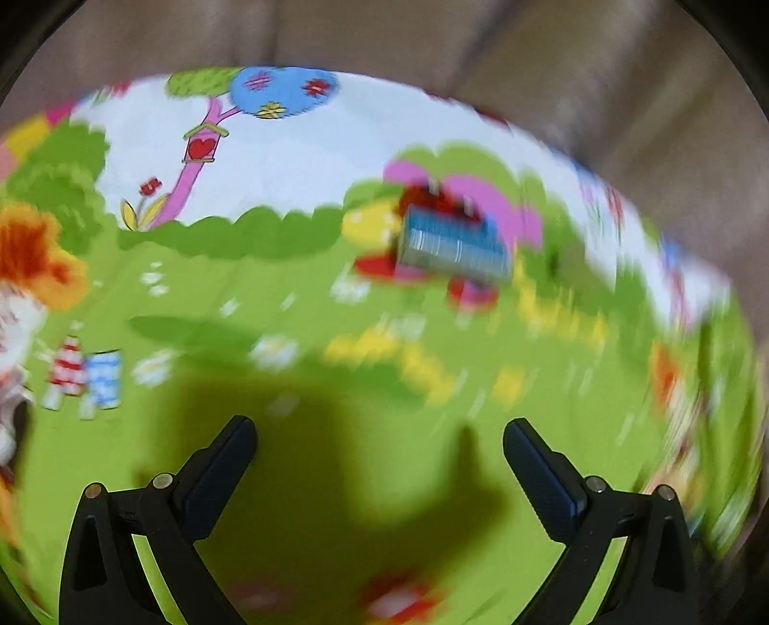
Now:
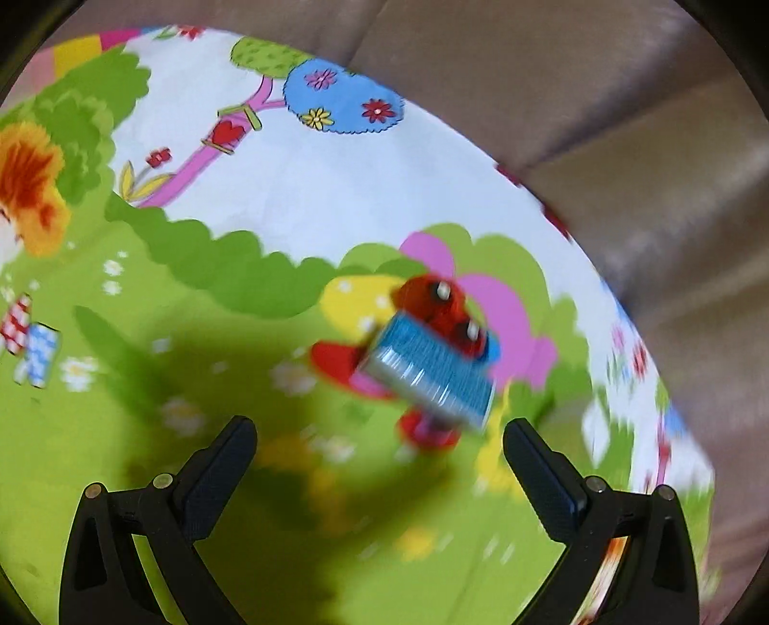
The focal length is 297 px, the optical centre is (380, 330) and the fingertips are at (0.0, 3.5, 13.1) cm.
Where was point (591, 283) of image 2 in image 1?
[544, 155]
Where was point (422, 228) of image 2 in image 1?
[393, 156]
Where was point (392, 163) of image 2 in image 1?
[346, 120]
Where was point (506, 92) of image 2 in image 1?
[410, 34]
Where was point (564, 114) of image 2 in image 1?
[461, 34]
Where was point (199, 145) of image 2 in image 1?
[181, 165]
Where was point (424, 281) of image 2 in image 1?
[414, 190]
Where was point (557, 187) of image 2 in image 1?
[481, 89]
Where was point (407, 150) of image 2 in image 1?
[353, 107]
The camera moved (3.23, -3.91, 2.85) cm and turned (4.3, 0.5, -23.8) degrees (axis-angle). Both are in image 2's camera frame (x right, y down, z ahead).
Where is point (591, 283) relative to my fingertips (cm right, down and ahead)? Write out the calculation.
In image 1: (544, 155)
Lens distortion: too large to triangulate
Depth by eye ≈ 22.4 cm
Right of the camera ≈ 19.8 cm
Down from the camera ≈ -4.5 cm
Offset = (right, down, depth) - fingertips = (19.8, -4.5, 22.4) - (0.0, 3.5, 13.1) = (19.8, -8.0, 9.3) cm
Is that point where the fingertips would close? no
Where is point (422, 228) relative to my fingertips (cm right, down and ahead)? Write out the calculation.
In image 1: (393, 156)
Lens distortion: too large to triangulate
Depth by eye ≈ 19.2 cm
Right of the camera ≈ 2.9 cm
Down from the camera ≈ -7.0 cm
Offset = (right, down, depth) - fingertips = (2.9, -7.0, 19.2) - (0.0, 3.5, 13.1) = (2.9, -10.5, 6.1) cm
Is that point where the fingertips would close? no
